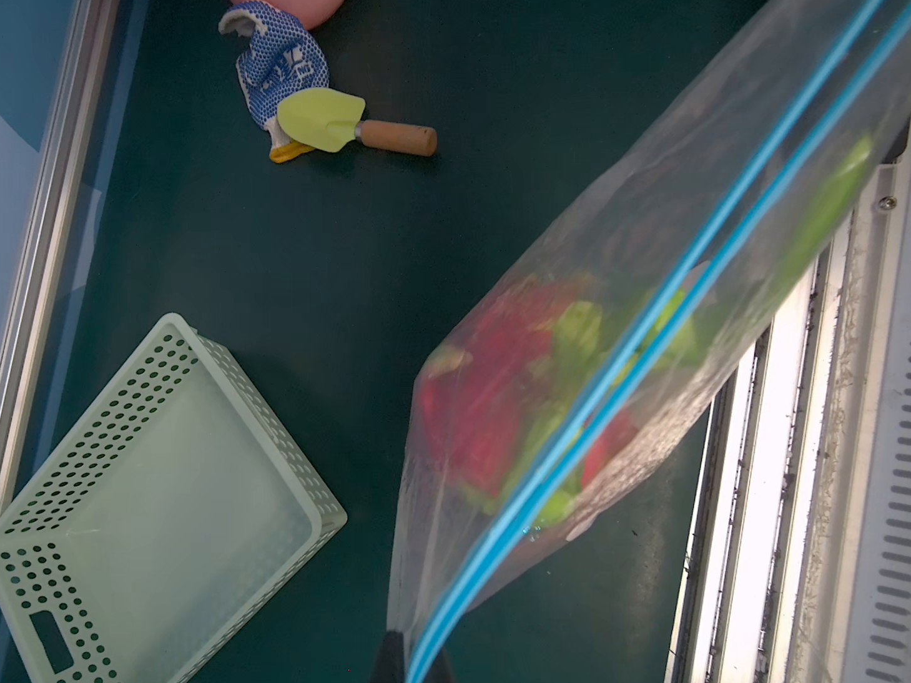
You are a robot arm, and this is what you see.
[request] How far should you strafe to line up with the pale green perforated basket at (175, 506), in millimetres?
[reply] Left: 250 millimeters
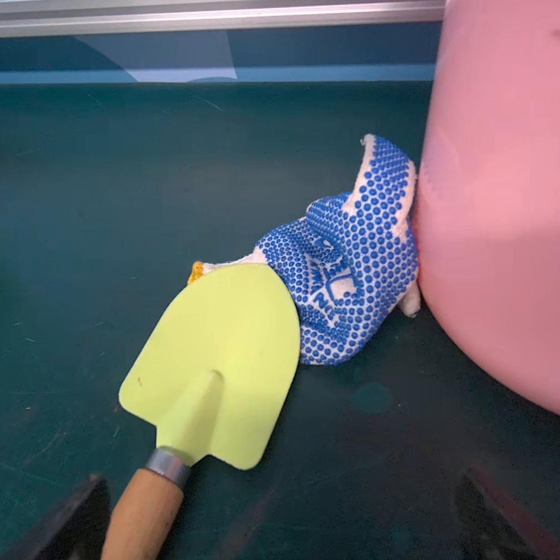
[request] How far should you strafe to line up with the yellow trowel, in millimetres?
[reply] Left: 33 millimeters
